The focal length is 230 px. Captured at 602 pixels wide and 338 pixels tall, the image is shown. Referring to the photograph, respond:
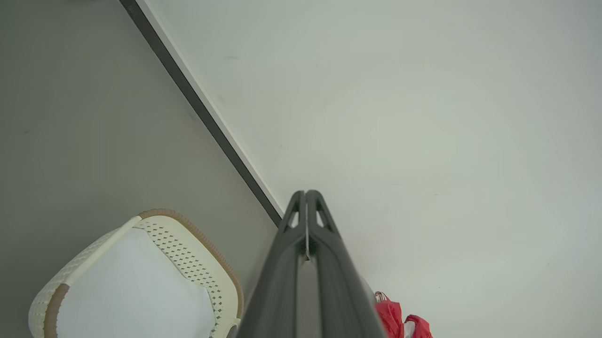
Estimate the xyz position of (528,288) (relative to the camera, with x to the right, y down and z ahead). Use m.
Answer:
(0.979, 0.474, 0.930)

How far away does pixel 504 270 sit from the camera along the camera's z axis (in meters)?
0.895

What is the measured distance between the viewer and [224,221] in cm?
71.4

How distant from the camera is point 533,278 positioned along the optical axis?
0.893 metres

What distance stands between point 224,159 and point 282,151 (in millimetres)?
206

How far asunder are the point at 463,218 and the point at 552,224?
0.285 m

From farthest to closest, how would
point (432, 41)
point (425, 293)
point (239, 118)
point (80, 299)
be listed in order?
1. point (425, 293)
2. point (239, 118)
3. point (432, 41)
4. point (80, 299)

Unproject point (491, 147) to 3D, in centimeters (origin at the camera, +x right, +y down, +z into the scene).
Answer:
(53.1, -8.8, 62.3)

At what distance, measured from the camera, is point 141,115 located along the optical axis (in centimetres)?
55.3

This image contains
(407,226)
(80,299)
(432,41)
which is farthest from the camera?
(407,226)

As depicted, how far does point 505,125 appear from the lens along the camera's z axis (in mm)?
584

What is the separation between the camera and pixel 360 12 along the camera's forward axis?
19.82 inches

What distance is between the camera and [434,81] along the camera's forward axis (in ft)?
1.831

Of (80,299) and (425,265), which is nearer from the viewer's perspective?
(80,299)

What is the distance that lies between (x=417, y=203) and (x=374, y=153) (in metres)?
0.253

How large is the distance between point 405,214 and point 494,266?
47.6 centimetres

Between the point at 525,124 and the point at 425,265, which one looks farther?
the point at 425,265

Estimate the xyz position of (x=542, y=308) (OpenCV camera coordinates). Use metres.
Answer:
(1.126, 0.608, 0.995)

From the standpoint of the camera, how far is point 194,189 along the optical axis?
2.108ft

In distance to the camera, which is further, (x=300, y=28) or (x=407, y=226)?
(x=407, y=226)

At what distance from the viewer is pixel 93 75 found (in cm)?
47.2

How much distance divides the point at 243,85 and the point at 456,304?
1.355 meters

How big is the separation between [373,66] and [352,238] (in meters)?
0.644
